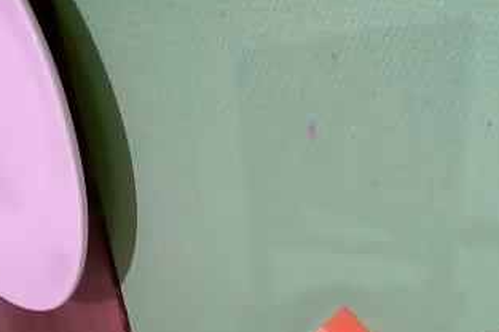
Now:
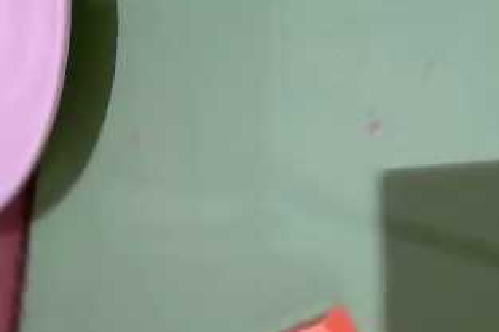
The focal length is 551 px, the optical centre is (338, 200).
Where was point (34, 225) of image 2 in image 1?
[122, 288]
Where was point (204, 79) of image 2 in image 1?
[184, 130]
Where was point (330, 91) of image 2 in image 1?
[269, 109]
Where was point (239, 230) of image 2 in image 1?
[250, 256]
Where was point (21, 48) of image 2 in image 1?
[60, 149]
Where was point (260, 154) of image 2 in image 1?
[241, 183]
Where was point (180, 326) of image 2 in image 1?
out of view
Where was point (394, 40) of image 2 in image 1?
[297, 45]
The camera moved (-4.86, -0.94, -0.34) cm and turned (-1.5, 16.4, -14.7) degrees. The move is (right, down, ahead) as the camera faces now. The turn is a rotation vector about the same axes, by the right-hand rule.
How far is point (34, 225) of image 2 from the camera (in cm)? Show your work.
Match in image 1: (122, 288)
Lens distortion: small
Without the rotation = (122, 288) rotated by (1.5, -16.4, 14.7) degrees = (-104, 197)
Shift in x = -104 - 34 = -138 px
Pixels from centre = -104 - 338 = -442 px
Depth = (focal length * move right - pixels from centre * move ahead) / shift = (551 * (-4.86) - (-442) * (-0.34)) / (-138) = (-2677.86 - 150.28) / (-138) = -2828.14 / (-138) = 20.5 cm
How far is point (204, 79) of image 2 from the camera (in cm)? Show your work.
Match in image 1: (184, 130)
Lens distortion: small
Without the rotation = (184, 130) rotated by (1.5, -16.4, 14.7) degrees = (24, 42)
Shift in x = 24 - 204 = -180 px
Pixels from centre = 24 - 338 = -314 px
Depth = (focal length * move right - pixels from centre * move ahead) / shift = (551 * (-4.86) - (-314) * (-0.34)) / (-180) = (-2677.86 - 106.76) / (-180) = -2784.62 / (-180) = 15.5 cm
